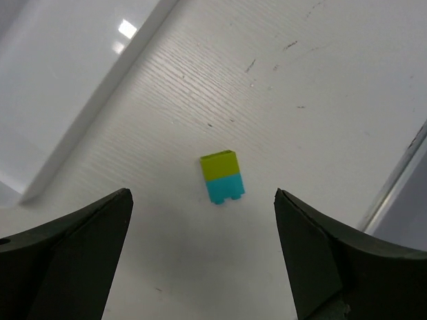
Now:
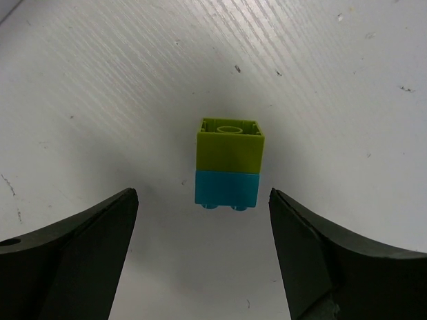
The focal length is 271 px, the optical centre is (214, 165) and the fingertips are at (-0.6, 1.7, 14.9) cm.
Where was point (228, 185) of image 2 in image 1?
[225, 184]
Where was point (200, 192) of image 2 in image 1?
[212, 194]
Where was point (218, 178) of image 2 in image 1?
[219, 182]
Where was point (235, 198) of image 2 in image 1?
[232, 191]
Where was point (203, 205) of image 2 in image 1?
[216, 202]
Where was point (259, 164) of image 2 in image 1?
[237, 167]
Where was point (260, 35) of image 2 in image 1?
[215, 105]
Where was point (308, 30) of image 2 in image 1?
[238, 95]
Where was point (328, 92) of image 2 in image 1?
[261, 121]
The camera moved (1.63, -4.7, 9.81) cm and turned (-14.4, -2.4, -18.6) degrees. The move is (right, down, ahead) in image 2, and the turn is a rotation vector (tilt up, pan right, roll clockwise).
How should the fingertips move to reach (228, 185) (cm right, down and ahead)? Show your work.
Match in image 1: (225, 184)
Lens distortion: small
Without the rotation = (225, 184) rotated by (14.4, 2.4, 18.6) degrees = (241, 121)
Disparity in y = 121 − 185 = -64 px
Pixels from centre = 121 − 165 = -44 px
Depth = (focal length × move down − pixels from centre × move ahead) / disparity = (271 × (-4.7) − (-44) × 9.81) / (-64) = (-1273.7 − (-431.64)) / (-64) = -842.06 / (-64) = 13.2 cm
Right of the camera = (x − centre x) × depth / focal length = (228 − 214) × 13.2 / 271 = 0.7 cm
Down from the camera = (y − centre y) × depth / focal length = (185 − 165) × 13.2 / 271 = 1.0 cm
From the fingertips = (right, down, depth) − fingertips = (0.7, 1.0, 13.2) − (-0.6, 1.7, 14.9) = (1.3, -0.7, -1.7) cm
Would the fingertips close on that exact spot? no
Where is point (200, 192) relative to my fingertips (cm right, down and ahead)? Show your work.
Match in image 1: (212, 194)
Lens distortion: small
Without the rotation = (212, 194) rotated by (14.4, 2.4, 18.6) degrees = (225, 126)
Disparity in y = 126 − 192 = -66 px
Pixels from centre = 126 − 165 = -39 px
Depth = (focal length × move down − pixels from centre × move ahead) / disparity = (271 × (-4.7) − (-39) × 9.81) / (-66) = (-1273.7 − (-382.59)) / (-66) = -891.11 / (-66) = 13.5 cm
Right of the camera = (x − centre x) × depth / focal length = (200 − 214) × 13.5 / 271 = -0.7 cm
Down from the camera = (y − centre y) × depth / focal length = (192 − 165) × 13.5 / 271 = 1.3 cm
From the fingertips = (right, down, depth) − fingertips = (-0.7, 1.3, 13.5) − (-0.6, 1.7, 14.9) = (-0.1, -0.4, -1.4) cm
Would the fingertips close on that exact spot? maybe
